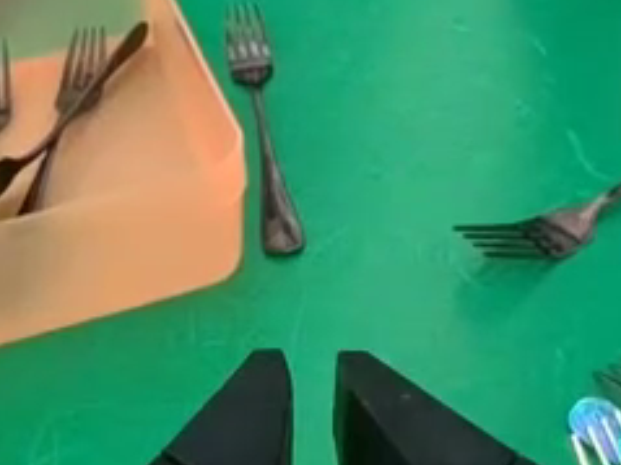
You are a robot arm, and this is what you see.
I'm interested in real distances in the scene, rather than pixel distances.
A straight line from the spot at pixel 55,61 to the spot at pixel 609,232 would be 32.0 centimetres long.
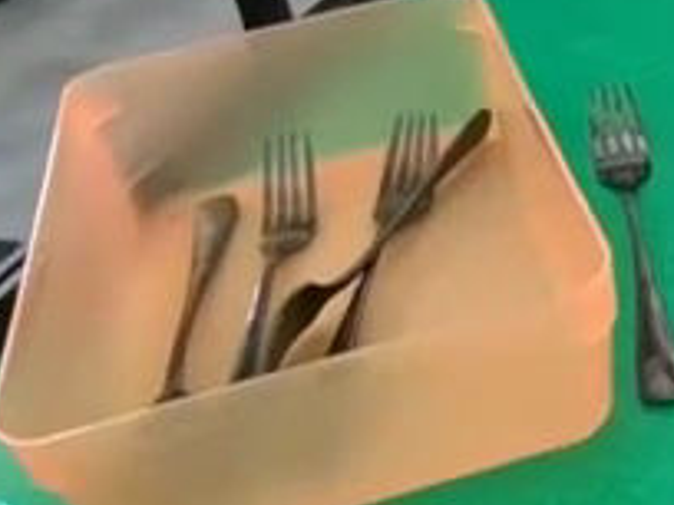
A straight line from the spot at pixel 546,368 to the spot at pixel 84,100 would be 26.5 centimetres long.
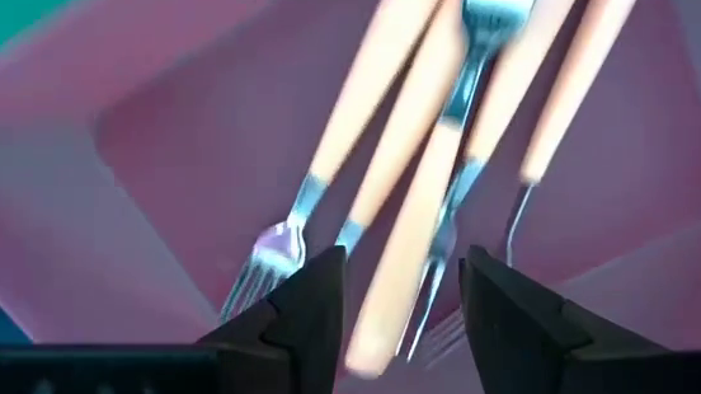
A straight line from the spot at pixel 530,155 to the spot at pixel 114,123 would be 18.2 centimetres long.
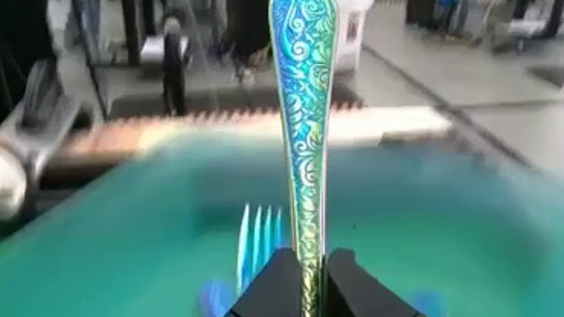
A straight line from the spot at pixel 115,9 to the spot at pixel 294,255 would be 370.8 centimetres long.
